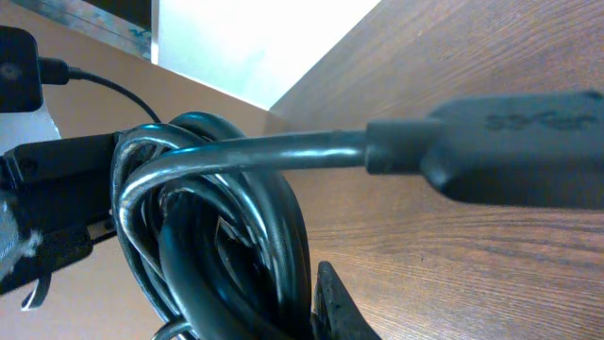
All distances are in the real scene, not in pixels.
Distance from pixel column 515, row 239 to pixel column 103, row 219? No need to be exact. 28 centimetres
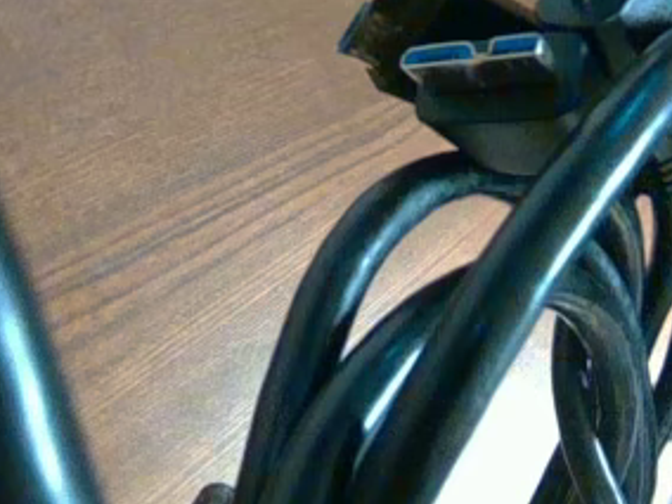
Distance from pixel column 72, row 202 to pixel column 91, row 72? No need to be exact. 7 centimetres
